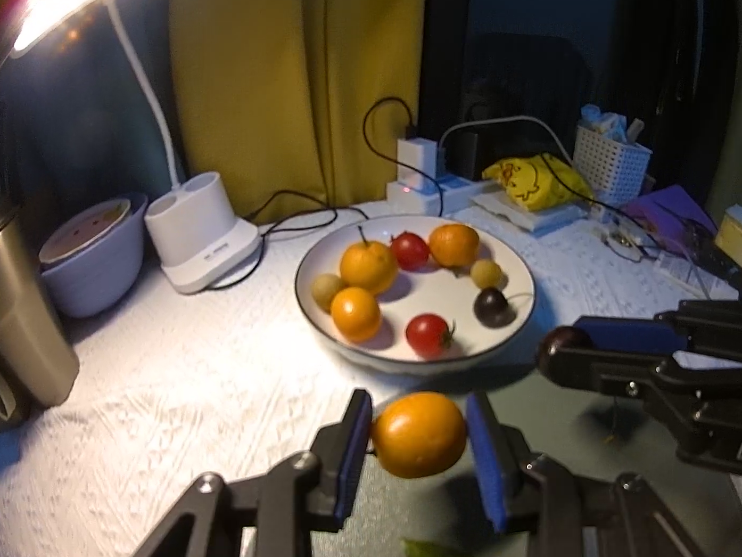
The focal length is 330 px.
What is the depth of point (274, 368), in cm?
19.5
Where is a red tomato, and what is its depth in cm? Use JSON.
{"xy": [409, 247], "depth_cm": 25.6}
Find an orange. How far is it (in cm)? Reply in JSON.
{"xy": [420, 432], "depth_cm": 10.4}
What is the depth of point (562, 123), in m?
0.49
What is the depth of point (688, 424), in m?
0.07
